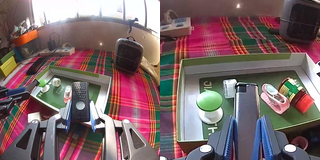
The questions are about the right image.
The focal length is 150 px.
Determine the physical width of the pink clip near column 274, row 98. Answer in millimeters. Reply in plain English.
Close to 26 mm.
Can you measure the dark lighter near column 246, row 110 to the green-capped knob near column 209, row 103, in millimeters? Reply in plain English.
It's about 72 mm.
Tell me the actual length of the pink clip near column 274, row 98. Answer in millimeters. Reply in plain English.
50 mm, roughly.
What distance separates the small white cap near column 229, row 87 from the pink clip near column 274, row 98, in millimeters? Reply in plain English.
My estimate is 66 mm.
